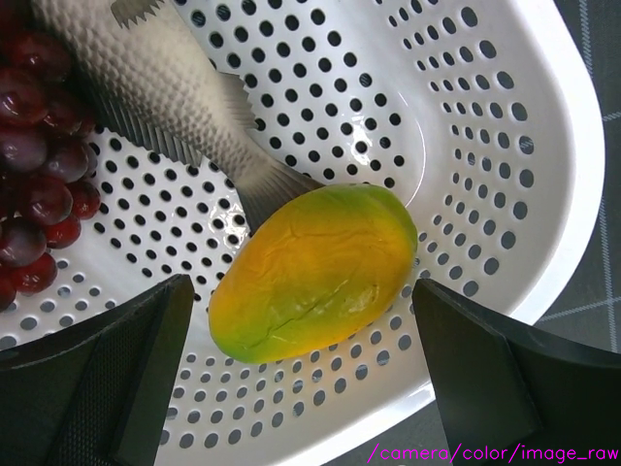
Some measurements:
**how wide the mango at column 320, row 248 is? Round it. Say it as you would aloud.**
Six centimetres

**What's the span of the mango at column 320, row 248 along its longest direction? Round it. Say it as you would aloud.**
Ten centimetres

